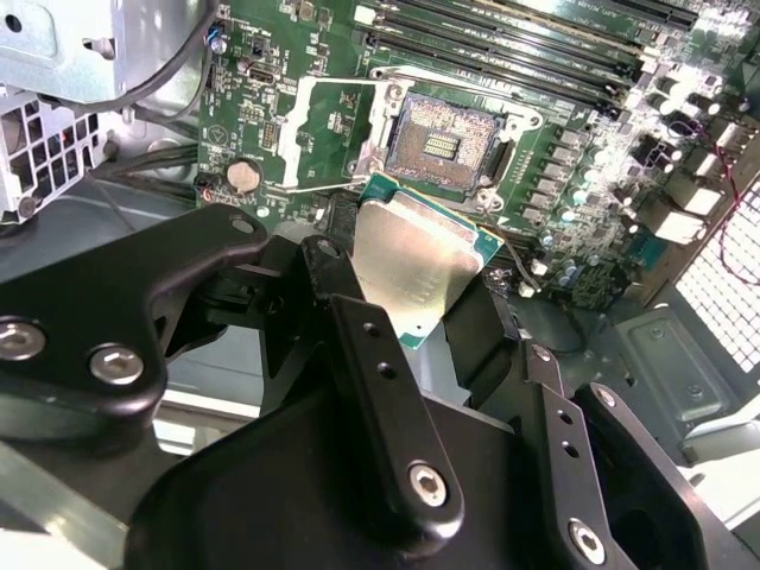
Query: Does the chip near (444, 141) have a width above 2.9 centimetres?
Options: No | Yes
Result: Yes
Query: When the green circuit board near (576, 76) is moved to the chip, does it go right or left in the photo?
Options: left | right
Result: left
